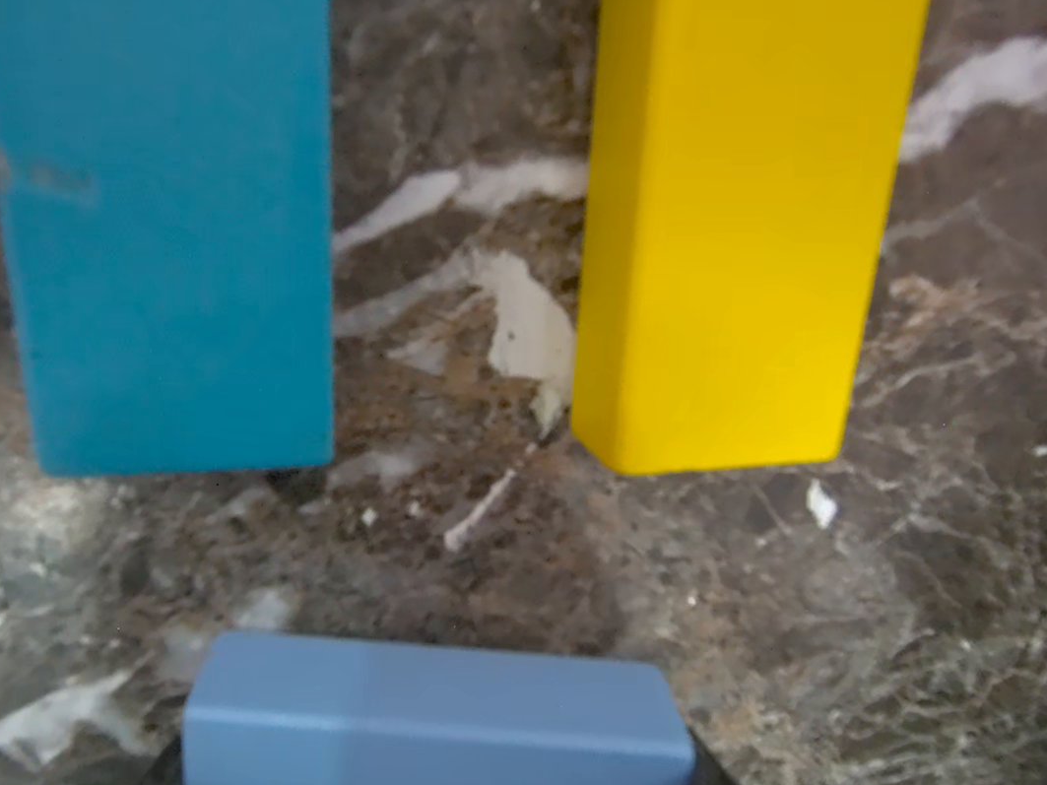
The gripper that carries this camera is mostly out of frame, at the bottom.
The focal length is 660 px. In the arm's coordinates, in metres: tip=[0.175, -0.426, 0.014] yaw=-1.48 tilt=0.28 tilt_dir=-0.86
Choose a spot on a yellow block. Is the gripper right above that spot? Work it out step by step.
Yellow block: pixel (751, 148)
Going straight down, the gripper lands at: (428, 763)
Offset right in the image ~ 0.033 m
Offset up in the image ~ 0.078 m
Image right, in the arm's axes = (cos(yaw), sin(yaw)) = (cos(-1.48), sin(-1.48)) = (0.091, -0.996)
Image up, in the arm's axes = (-sin(yaw), cos(yaw)) = (0.996, 0.091)
Move = offset right * image right + offset up * image up = 0.033 * (0.091, -0.996) + 0.078 * (0.996, 0.091) = (0.081, -0.026) m
Goal = tip + move = (0.175, -0.426) + (0.081, -0.026) = (0.256, -0.452) m
Length of the move = sqrt(0.081**2 + (-0.026)**2) = 0.085 m
Lined up (within 0.02 m)? 0.085 >= 0.02, so no
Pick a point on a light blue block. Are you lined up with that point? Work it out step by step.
Light blue block: pixel (425, 763)
Going straight down, the gripper lands at: (428, 763)
Offset right in the image ~ -0.003 m
Offset up in the image ~ 0.013 m
Image right, in the arm's axes = (cos(yaw), sin(yaw)) = (cos(-1.48), sin(-1.48)) = (0.091, -0.996)
Image up, in the arm's axes = (-sin(yaw), cos(yaw)) = (0.996, 0.091)
Move = offset right * image right + offset up * image up = -0.003 * (0.091, -0.996) + 0.013 * (0.996, 0.091) = (0.013, 0.004) m
Goal = tip + move = (0.175, -0.426) + (0.013, 0.004) = (0.188, -0.422) m
Length of the move = sqrt(0.013**2 + 0.004**2) = 0.014 m
Lined up (within 0.02 m)? 0.014 < 0.02, so yes
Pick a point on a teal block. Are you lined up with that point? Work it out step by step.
Teal block: pixel (160, 138)
Going straight down, the gripper lands at: (428, 763)
Offset right in the image ~ -0.026 m
Offset up in the image ~ 0.080 m
Image right, in the arm's axes = (cos(yaw), sin(yaw)) = (cos(-1.48), sin(-1.48)) = (0.091, -0.996)
Image up, in the arm's axes = (-sin(yaw), cos(yaw)) = (0.996, 0.091)
Move = offset right * image right + offset up * image up = -0.026 * (0.091, -0.996) + 0.080 * (0.996, 0.091) = (0.077, 0.033) m
Goal = tip + move = (0.175, -0.426) + (0.077, 0.033) = (0.252, -0.393) m
Length of the move = sqrt(0.077**2 + 0.033**2) = 0.084 m
Lined up (within 0.02 m)? 0.084 >= 0.02, so no
